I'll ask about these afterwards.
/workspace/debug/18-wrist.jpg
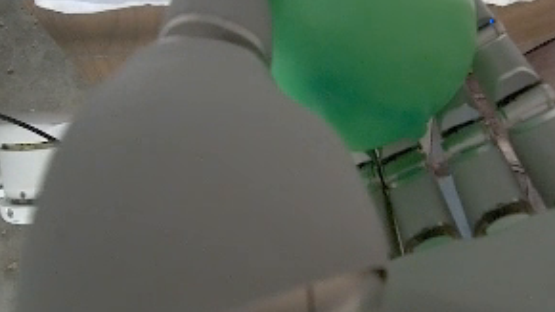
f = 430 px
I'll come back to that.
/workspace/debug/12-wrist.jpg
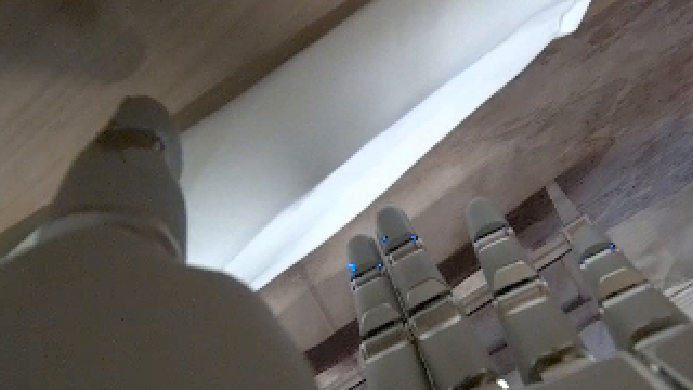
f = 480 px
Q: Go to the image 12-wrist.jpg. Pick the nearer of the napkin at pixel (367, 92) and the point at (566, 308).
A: The napkin at pixel (367, 92).
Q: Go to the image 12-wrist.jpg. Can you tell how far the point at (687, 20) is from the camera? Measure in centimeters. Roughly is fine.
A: 49 centimeters.
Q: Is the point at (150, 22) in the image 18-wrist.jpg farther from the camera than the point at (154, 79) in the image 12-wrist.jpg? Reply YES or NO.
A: YES.
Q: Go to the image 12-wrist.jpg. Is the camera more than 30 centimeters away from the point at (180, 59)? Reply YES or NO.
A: NO.
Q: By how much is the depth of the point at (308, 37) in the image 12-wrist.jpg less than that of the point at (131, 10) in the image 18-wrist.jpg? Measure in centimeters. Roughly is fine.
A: 24 centimeters.
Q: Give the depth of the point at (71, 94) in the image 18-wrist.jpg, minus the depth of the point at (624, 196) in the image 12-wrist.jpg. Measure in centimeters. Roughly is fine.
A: 36 centimeters.
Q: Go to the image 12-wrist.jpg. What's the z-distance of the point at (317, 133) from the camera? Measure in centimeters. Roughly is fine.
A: 17 centimeters.
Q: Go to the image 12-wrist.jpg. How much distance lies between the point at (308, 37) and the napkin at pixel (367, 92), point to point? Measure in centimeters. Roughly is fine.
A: 3 centimeters.
